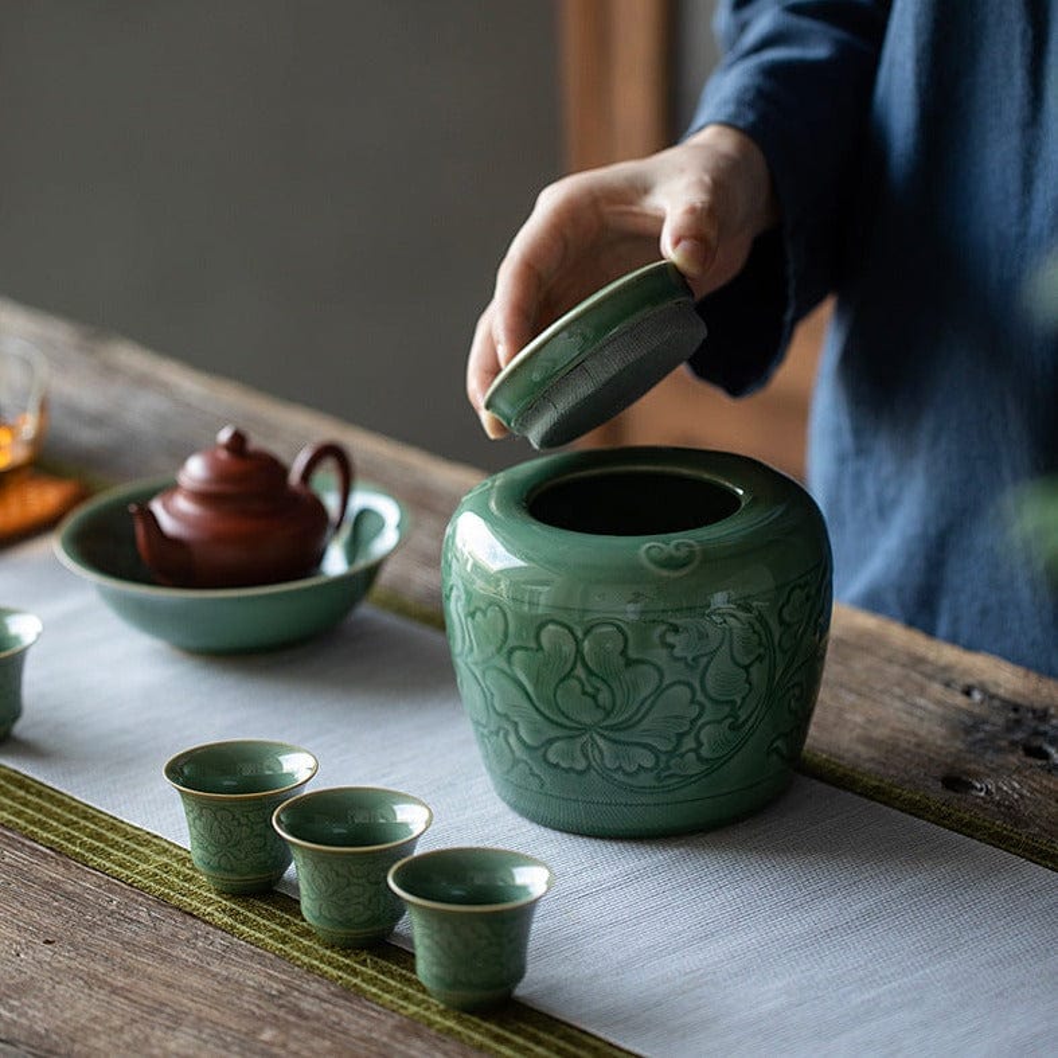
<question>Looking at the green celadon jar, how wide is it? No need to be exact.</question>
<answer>Around 17 centimetres</answer>
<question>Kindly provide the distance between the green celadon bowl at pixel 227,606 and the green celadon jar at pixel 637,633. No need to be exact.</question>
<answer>Around 29 centimetres</answer>
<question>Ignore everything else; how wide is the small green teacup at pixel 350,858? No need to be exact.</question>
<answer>Around 7 centimetres</answer>
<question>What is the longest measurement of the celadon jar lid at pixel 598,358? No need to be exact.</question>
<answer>Around 10 centimetres</answer>
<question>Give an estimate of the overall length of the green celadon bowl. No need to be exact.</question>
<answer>Around 16 centimetres</answer>
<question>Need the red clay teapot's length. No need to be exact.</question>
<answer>Around 11 centimetres</answer>
